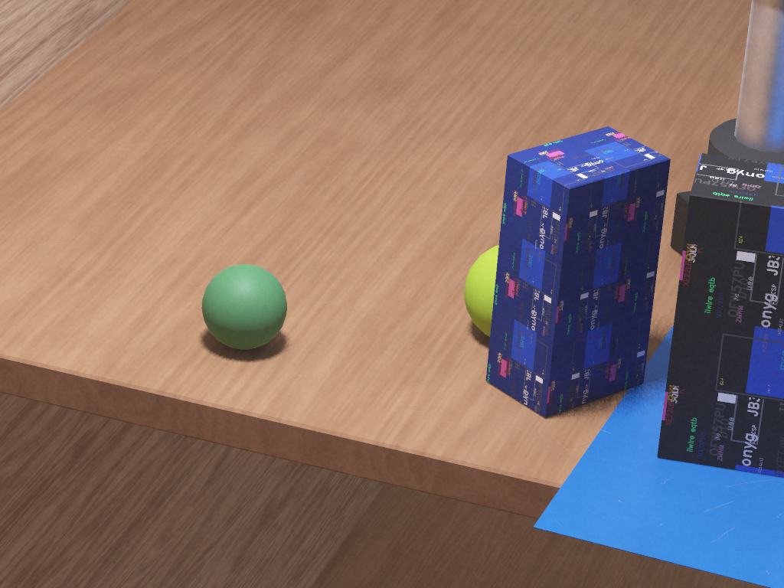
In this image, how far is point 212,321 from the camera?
216.6 cm

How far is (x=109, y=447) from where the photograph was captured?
2.92 metres

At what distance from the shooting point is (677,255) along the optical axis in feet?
7.78

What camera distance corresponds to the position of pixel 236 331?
2.16 m

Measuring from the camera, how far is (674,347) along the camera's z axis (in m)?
2.06

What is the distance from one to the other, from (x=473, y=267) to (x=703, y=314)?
0.728 feet

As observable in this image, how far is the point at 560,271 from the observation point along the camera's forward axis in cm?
208.4

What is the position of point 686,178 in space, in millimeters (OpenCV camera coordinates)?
(227, -89, 2492)

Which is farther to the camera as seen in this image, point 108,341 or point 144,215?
point 144,215

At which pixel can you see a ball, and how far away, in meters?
(244, 306), 2.155 meters

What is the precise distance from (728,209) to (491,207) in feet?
1.42

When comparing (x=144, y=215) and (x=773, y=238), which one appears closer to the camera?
(x=773, y=238)

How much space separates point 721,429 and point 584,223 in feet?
0.52

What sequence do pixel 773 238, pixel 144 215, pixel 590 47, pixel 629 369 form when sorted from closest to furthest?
pixel 773 238 → pixel 629 369 → pixel 144 215 → pixel 590 47

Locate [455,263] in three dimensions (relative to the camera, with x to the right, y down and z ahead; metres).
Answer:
(0.046, -0.022, 2.331)

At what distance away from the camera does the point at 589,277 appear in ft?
6.90

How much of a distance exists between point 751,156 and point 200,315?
47.6 centimetres

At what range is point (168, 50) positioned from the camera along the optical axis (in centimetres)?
264.5
